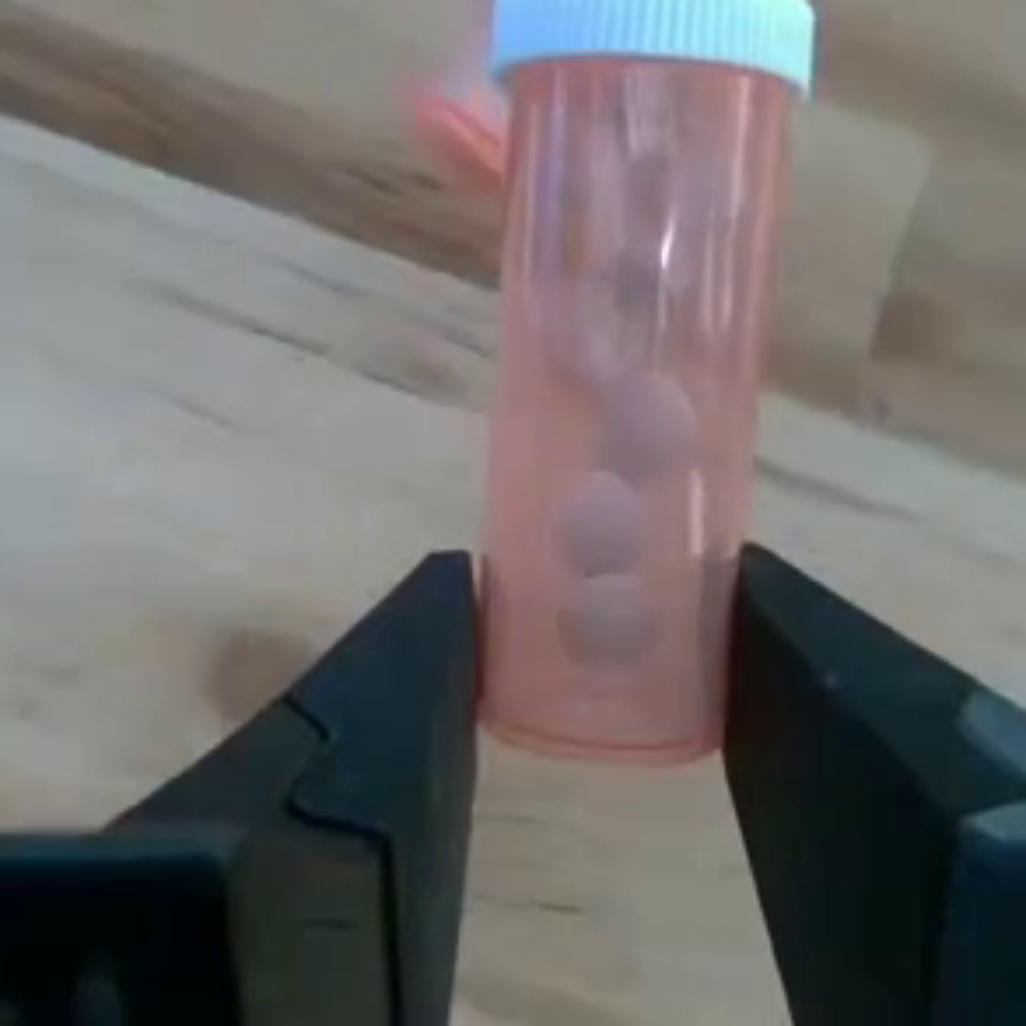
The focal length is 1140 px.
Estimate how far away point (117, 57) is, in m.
0.174
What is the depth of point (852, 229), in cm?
16.7
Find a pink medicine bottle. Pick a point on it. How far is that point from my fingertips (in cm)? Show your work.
Where the fingertips would meet: pixel (603, 593), depth ≈ 10.9 cm
Pink medicine bottle: pixel (656, 54), depth ≈ 9.5 cm
Ahead = object depth - fingertip depth = 9.5 - 10.9 = -1.4 cm
Right of the fingertips ≈ 0.3 cm
Down from the fingertips ≈ -4.7 cm
Straight-line distance = √(ahead² + right² + down²) = √((-1.4)² + 0.3² + (-4.7)²) = 4.9 cm
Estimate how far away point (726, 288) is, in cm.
9.9
